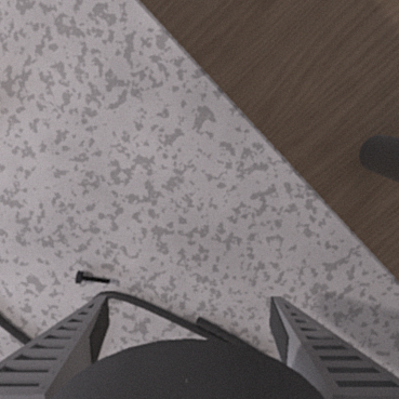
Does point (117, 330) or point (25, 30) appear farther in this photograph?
point (117, 330)

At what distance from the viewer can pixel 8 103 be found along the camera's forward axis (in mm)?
254

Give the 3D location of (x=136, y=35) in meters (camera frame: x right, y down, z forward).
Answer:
(-0.040, -0.105, 0.243)

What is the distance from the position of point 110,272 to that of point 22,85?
0.470 feet

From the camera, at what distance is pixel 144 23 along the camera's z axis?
0.241 metres

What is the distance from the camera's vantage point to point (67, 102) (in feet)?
0.831

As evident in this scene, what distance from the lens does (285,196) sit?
268mm

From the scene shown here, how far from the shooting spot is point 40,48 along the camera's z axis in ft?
0.804

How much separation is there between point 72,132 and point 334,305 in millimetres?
227

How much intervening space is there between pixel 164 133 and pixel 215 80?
66.8 cm

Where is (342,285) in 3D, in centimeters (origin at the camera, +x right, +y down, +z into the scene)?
(10.6, 6.3, 28.4)

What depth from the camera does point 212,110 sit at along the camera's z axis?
254 mm

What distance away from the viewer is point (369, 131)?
0.908 meters

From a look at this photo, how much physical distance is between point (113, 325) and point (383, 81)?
0.847 metres

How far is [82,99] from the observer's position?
253 mm

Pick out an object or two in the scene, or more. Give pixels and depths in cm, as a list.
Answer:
- bolt (90, 278): 27.7 cm
